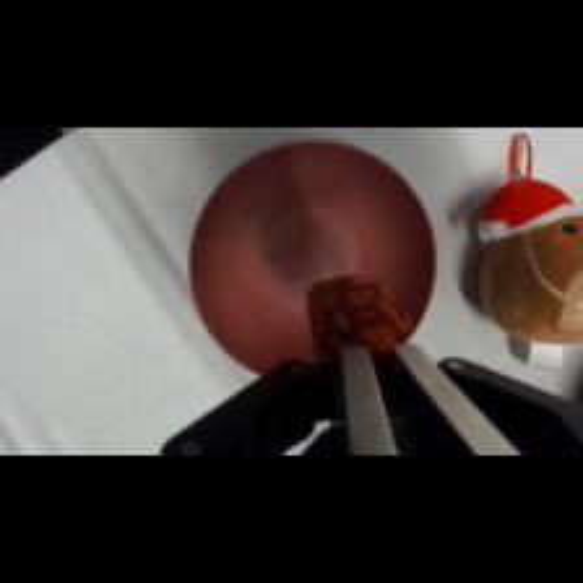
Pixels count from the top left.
(1) camera distance: the red ball at (355, 313) less than the pink bowl at (313, 248)?
Solution: yes
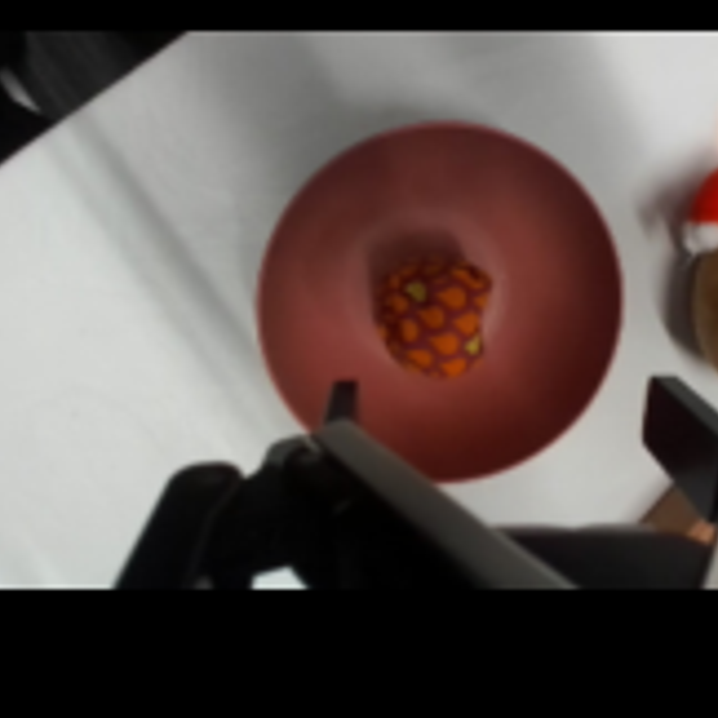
(2) camera distance: the red ball at (436, 316) less than the surface at (525, 511)?
Solution: yes
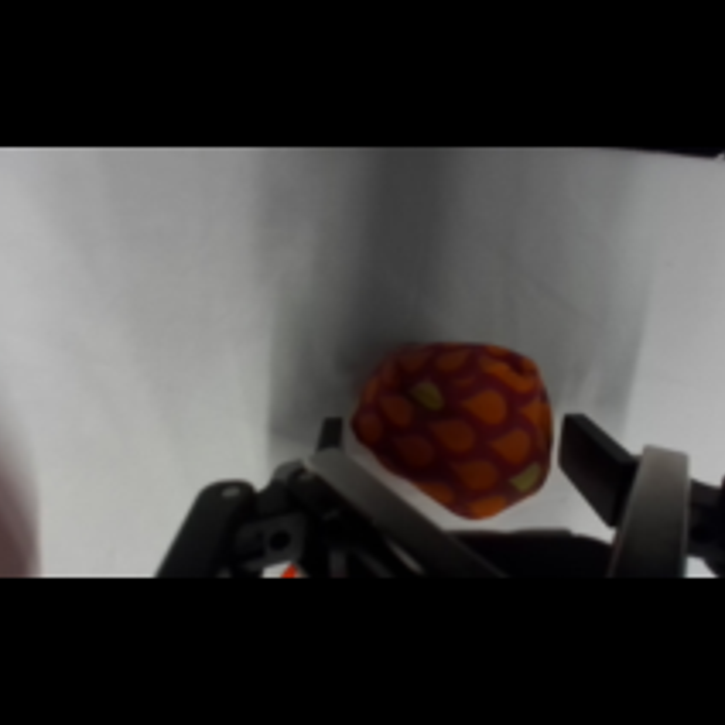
(3) camera distance: the ball at (453, 429) less than the white table at (159, 323)?
Solution: yes
